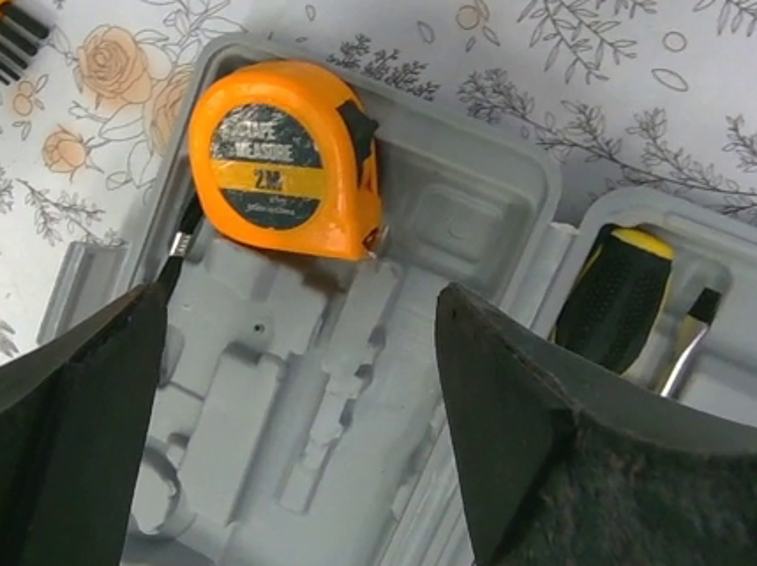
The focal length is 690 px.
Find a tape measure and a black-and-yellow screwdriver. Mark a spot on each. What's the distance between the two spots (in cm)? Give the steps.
Tape measure: at (281, 134), depth ≈ 20.3 cm
Black-and-yellow screwdriver: at (614, 304), depth ≈ 19.2 cm
Offset across the image ≈ 10.5 cm
Depth offset = 20.3 - 19.2 = 1.1 cm
Total distance = sqrt(offset across the image^2 + depth offset^2) = sqrt(10.5^2 + 1.1^2) = 10.6 cm
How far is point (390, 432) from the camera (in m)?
0.23
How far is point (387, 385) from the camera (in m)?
0.23
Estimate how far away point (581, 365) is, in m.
0.10
